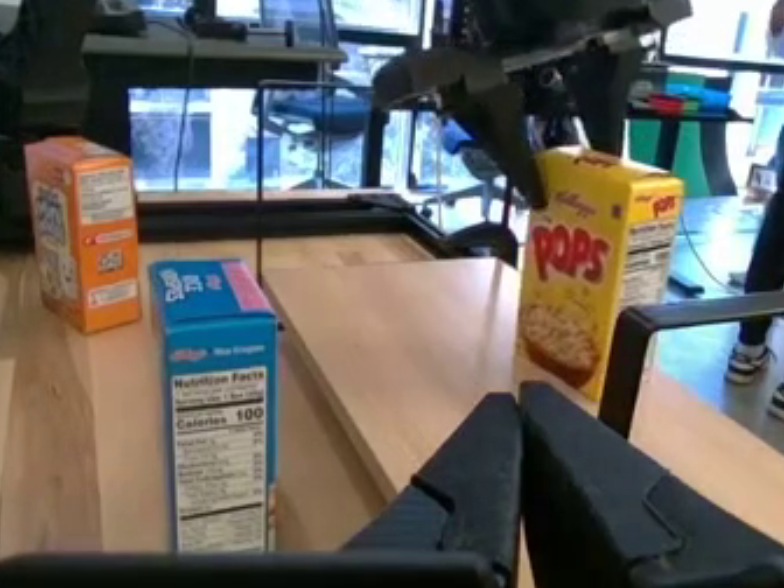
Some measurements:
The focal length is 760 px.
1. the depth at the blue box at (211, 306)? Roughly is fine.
30 centimeters
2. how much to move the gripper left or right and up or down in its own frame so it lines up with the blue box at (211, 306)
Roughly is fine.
left by 10 centimeters, down by 6 centimeters
